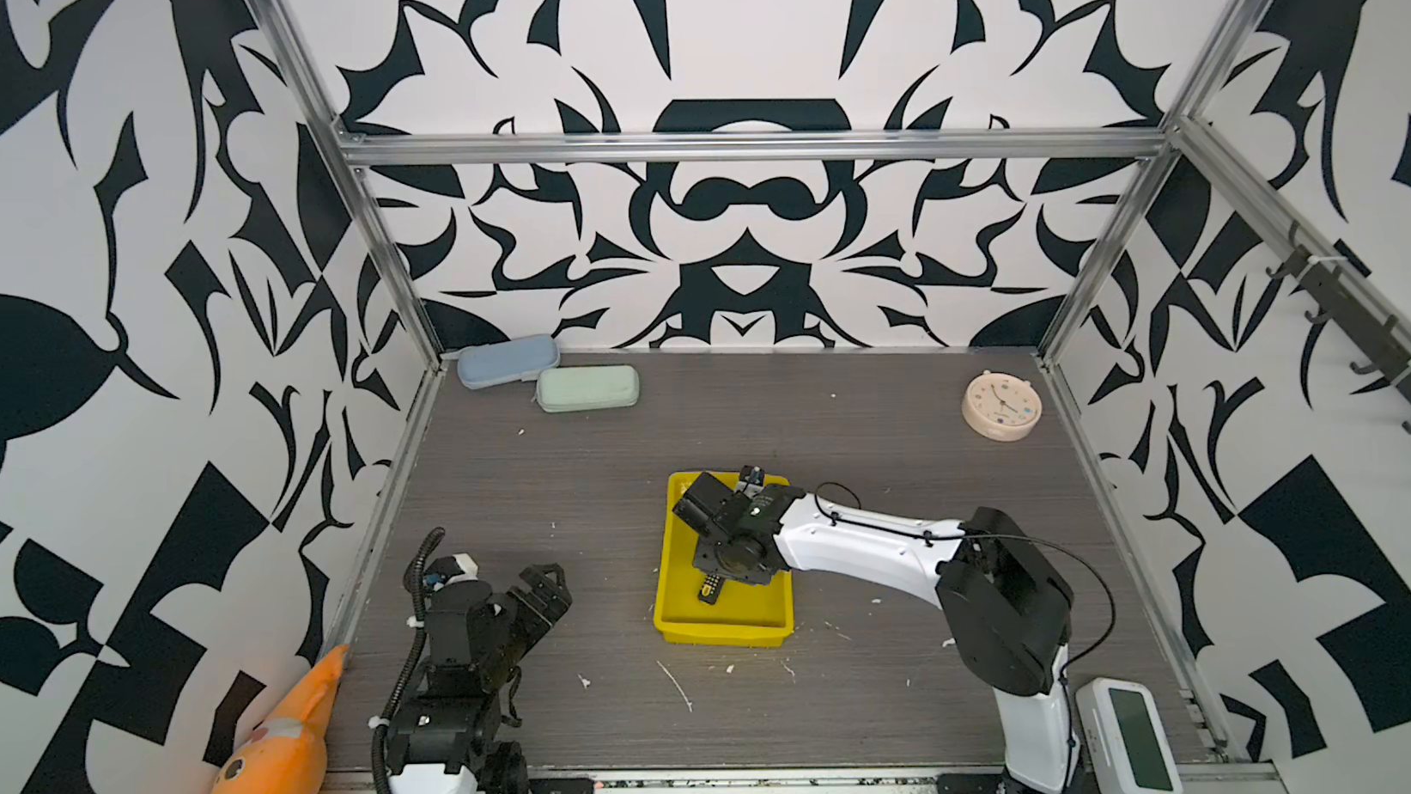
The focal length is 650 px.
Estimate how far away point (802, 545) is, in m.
0.623
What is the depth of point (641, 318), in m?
1.225
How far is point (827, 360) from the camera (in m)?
1.268
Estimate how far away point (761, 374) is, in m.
1.226
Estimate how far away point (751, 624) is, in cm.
82.3
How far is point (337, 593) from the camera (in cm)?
97.5
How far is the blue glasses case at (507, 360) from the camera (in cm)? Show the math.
Opposite edges: (456, 371), (558, 349)
True size ≈ 18.4 cm
Apparent size = √((558 - 456)² + (371 - 349)²) = 104 px
Depth = focal length · true size / apparent size = 650 · 18.4 / 104 = 115.0 cm
